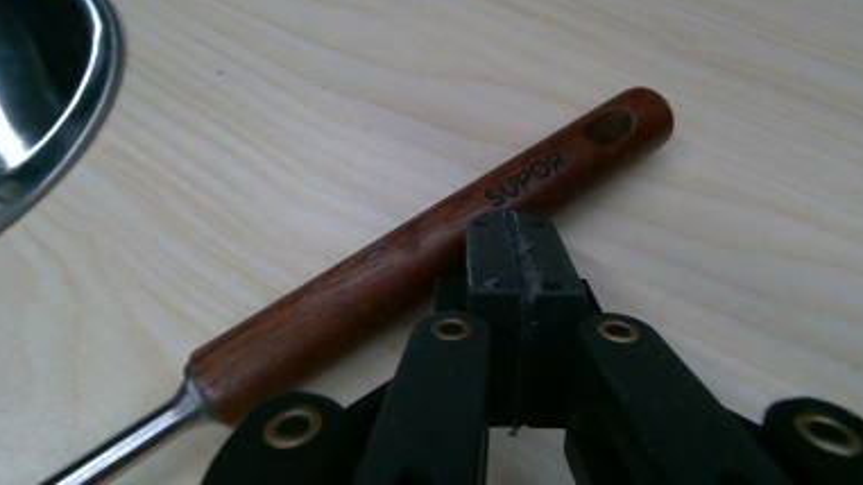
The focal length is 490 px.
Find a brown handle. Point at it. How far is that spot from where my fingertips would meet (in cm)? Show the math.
Where the fingertips would meet: pixel (495, 241), depth ~ 11.2 cm
Brown handle: pixel (431, 248), depth ~ 9.3 cm
Forward = object depth - fingertip depth = 9.3 - 11.2 = -1.9 cm
Right of the fingertips ~ -1.4 cm
Down from the fingertips ~ 0.0 cm
Distance = sqrt(forward**2 + right**2 + down**2) = sqrt((-1.9)**2 + (-1.4)**2 + 0.0**2) = 2.4 cm
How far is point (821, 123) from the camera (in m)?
0.143
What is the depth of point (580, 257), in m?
0.123
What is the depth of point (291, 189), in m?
0.133
